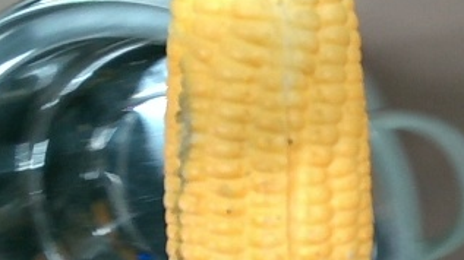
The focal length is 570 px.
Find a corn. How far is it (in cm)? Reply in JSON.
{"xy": [267, 139], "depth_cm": 11.4}
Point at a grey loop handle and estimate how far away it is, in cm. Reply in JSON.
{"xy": [433, 129], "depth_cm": 36.7}
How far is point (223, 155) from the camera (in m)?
0.113
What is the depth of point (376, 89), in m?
0.363
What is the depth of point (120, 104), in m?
0.329
